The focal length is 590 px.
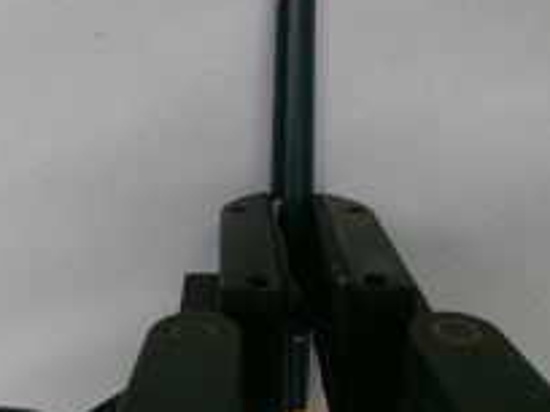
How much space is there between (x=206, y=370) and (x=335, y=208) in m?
0.04

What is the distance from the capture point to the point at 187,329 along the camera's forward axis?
0.07 m

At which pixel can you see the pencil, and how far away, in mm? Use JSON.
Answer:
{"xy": [297, 74], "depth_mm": 102}

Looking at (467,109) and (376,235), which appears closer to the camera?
(376,235)

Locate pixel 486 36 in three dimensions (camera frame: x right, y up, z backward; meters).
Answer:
(0.037, 0.029, -0.105)

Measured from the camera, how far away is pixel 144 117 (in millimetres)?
105

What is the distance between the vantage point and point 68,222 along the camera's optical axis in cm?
10.7

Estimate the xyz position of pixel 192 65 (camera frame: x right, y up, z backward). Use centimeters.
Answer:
(-1.5, 2.4, -10.4)

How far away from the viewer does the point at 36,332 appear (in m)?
0.11

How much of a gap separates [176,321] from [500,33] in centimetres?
7.5

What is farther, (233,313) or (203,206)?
(203,206)

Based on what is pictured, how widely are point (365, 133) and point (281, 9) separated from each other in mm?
26

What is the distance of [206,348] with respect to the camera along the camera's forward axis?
0.218 feet

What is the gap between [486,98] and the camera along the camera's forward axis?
10.6cm

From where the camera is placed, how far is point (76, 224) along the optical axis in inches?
4.23

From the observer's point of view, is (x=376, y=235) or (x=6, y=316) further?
(x=6, y=316)

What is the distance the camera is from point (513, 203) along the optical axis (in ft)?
0.36
